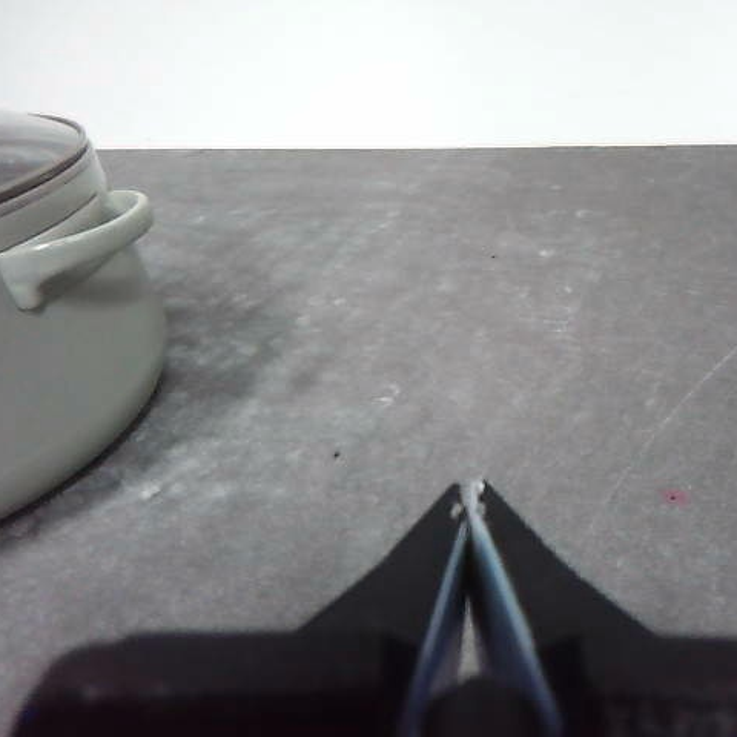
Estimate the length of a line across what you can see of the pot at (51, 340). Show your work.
Actual span ≈ 18.7 cm
Edge pixels: (66, 120), (66, 482)
Span in pixels = 482 − 120 = 362 px
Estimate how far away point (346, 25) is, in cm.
73.8
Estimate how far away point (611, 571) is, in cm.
26.7
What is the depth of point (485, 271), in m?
0.501
